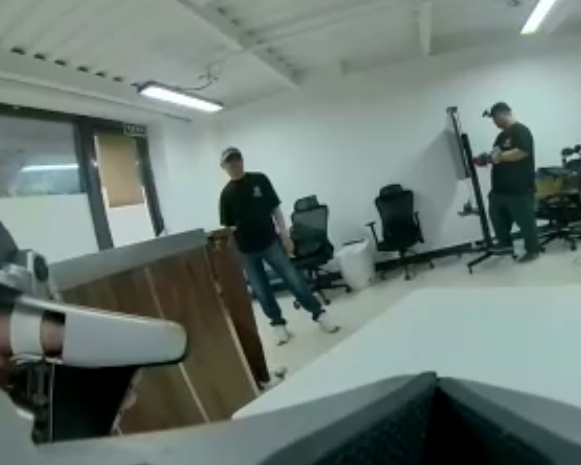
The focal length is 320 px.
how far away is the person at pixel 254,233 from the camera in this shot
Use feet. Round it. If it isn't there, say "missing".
9 feet

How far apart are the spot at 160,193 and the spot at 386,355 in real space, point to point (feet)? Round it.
15 feet

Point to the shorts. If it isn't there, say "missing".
missing

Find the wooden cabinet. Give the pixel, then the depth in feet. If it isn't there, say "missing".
189,290, 5 feet

